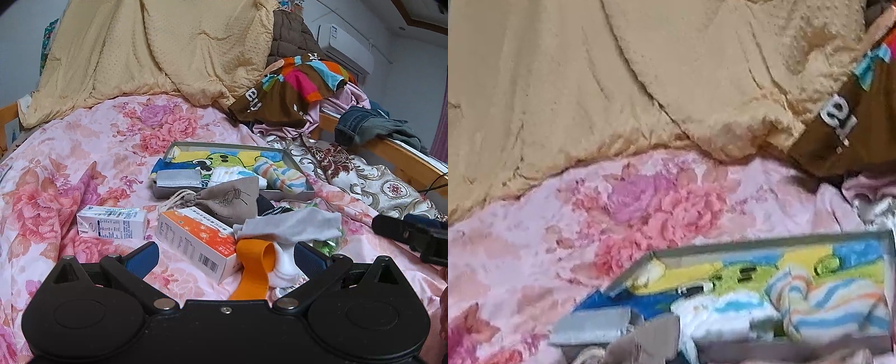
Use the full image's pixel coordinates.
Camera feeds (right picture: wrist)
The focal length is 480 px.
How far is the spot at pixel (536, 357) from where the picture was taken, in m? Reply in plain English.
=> In this image, the depth of the spot at pixel (536, 357) is roughly 0.509 meters.
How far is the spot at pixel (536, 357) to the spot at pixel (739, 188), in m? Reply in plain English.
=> The vector from the spot at pixel (536, 357) to the spot at pixel (739, 188) has a length of 0.488 meters.
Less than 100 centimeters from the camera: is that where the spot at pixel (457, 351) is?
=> yes
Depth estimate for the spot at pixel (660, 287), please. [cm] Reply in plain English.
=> The spot at pixel (660, 287) sits 64.9 centimeters from the camera.
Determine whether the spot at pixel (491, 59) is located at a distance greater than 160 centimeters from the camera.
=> no
